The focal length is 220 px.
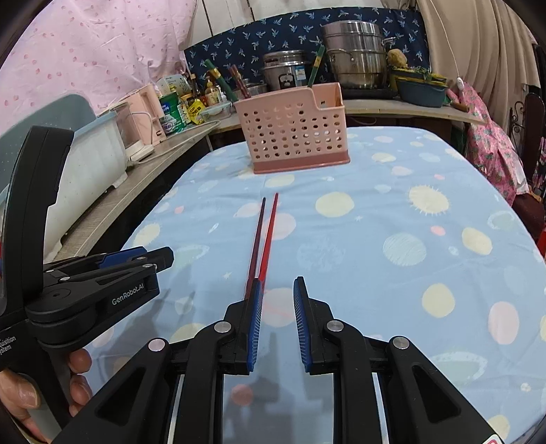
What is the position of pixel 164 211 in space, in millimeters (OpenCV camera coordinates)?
(-215, -23, 393)

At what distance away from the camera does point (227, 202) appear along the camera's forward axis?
1.165 feet

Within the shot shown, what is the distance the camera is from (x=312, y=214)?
279mm

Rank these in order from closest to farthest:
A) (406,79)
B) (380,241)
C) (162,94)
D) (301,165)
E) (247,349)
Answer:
(247,349) → (380,241) → (301,165) → (406,79) → (162,94)

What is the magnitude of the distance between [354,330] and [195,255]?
0.240 metres

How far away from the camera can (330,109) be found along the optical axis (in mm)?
315

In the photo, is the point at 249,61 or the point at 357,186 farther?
the point at 249,61

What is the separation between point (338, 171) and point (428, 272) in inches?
8.93

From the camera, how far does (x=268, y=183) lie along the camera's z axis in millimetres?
369

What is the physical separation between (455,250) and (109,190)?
68.8cm

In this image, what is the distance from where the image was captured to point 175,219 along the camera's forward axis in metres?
0.356

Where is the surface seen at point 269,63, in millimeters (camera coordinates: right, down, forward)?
(-20, -740, 815)

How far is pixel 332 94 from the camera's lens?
0.346 meters

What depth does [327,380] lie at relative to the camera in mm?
125

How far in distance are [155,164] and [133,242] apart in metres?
0.229

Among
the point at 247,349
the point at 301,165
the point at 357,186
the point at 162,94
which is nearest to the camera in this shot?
the point at 247,349

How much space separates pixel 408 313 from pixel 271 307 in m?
0.124

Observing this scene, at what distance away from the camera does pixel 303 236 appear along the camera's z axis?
0.252 metres

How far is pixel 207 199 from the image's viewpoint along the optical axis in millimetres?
378

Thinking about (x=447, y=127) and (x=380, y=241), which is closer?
(x=380, y=241)

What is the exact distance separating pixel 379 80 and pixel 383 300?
936mm

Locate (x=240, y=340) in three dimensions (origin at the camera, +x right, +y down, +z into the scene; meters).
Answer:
(-0.012, 0.044, 0.071)
